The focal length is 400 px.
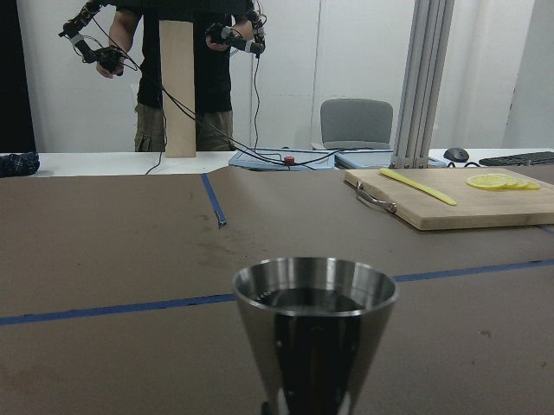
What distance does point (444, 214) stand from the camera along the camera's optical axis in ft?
1.620

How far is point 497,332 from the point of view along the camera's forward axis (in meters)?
0.303

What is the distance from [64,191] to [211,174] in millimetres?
226

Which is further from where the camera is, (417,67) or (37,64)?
(37,64)

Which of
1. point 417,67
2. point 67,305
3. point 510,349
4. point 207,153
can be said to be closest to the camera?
point 510,349

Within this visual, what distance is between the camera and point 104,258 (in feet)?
1.276

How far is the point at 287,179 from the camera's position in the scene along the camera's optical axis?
0.689 meters

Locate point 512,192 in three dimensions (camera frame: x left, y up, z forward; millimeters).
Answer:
(-356, 27, 610)

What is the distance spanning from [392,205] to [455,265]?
0.486 feet

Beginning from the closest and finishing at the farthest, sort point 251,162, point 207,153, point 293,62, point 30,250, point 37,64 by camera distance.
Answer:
point 30,250 < point 251,162 < point 207,153 < point 37,64 < point 293,62

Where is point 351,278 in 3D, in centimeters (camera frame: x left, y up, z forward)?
(-3.8, -3.5, 20.7)

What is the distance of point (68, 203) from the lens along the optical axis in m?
0.533

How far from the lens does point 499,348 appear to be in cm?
28.6

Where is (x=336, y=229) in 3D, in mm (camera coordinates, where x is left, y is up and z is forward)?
(-71, -24, 486)

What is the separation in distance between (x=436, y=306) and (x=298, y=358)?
21.6 cm

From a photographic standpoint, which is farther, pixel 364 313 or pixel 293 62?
pixel 293 62

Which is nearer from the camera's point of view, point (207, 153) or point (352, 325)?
point (352, 325)

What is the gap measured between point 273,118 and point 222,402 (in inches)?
100.05

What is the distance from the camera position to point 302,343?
0.513 ft

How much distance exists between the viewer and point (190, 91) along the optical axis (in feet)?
4.022

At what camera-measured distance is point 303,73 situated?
2.621 m

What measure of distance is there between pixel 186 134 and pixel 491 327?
1.094 metres

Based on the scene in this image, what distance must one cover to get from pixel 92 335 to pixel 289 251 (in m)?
0.207
